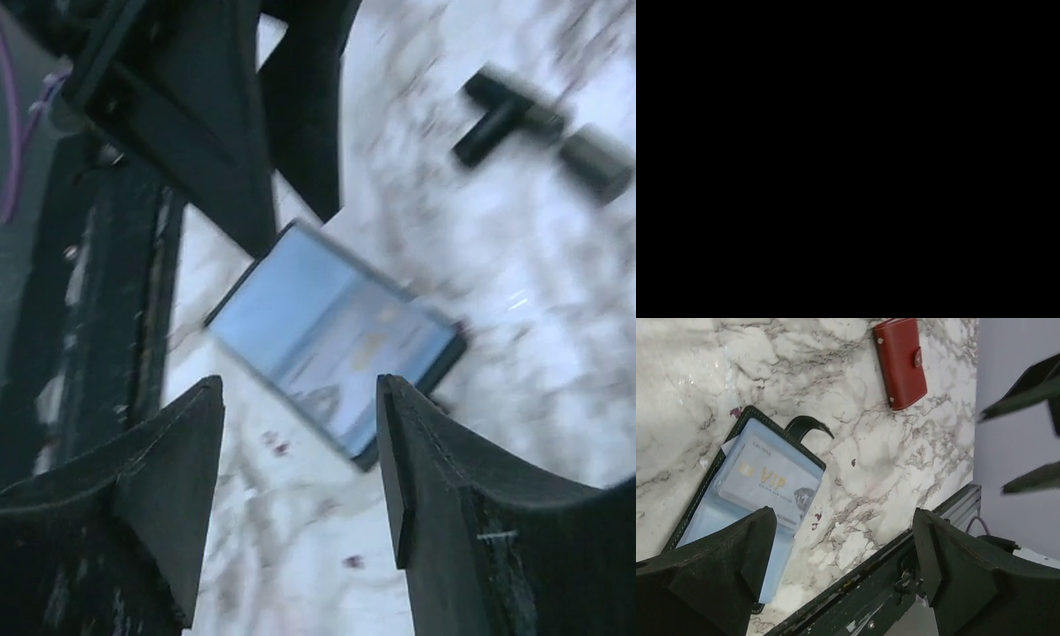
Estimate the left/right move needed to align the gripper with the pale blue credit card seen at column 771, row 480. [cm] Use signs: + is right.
-6.6
